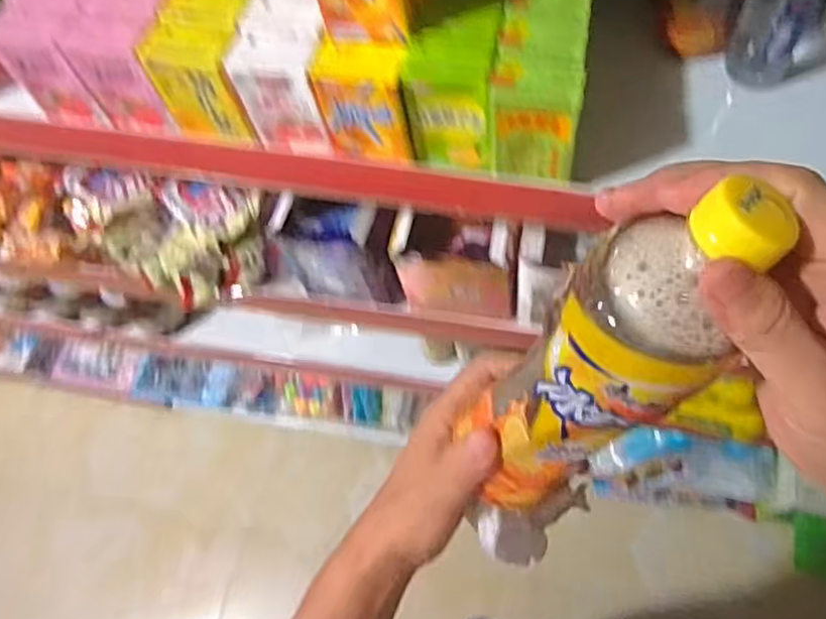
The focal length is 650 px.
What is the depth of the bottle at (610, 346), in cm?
30.1
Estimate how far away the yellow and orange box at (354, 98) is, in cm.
51.3
